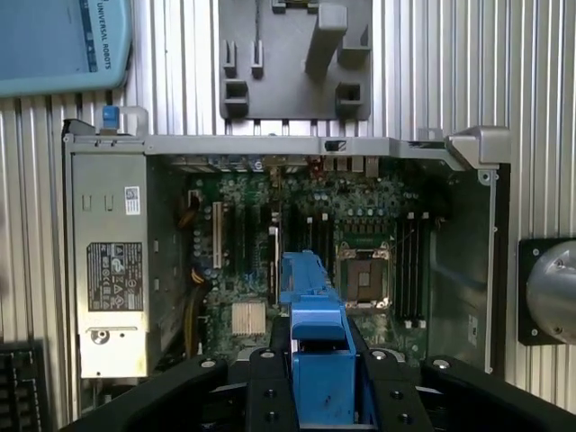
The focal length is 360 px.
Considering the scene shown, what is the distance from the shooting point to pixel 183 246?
17.12 inches

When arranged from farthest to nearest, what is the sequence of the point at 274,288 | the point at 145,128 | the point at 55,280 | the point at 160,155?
the point at 55,280 → the point at 274,288 → the point at 145,128 → the point at 160,155

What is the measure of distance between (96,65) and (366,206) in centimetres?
39.3

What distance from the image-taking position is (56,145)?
0.479m

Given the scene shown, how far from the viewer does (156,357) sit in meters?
0.351

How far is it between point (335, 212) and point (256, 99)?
0.187 metres

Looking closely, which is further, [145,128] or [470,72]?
[470,72]

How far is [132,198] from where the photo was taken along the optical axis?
0.321m

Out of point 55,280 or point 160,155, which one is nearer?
point 160,155

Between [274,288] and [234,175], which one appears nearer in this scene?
[274,288]

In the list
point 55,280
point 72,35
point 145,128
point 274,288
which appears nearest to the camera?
point 145,128

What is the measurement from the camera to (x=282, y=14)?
0.474 meters

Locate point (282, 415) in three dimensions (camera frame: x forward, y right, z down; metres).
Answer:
(0.075, -0.001, 0.042)

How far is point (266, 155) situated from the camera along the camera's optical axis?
1.075 ft

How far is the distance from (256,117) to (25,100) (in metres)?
0.313

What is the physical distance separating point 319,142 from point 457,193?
0.195m

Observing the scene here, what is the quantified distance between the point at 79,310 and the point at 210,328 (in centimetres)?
18.9

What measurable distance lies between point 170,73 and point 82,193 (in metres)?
0.238

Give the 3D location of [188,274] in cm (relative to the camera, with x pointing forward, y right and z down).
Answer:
(45.3, -12.6, 6.9)

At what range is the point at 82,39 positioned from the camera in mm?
442

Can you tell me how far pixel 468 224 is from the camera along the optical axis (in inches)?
15.19

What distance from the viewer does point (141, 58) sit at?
47.2cm

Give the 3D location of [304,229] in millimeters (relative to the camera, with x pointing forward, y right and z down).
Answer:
(475, 23, 12)
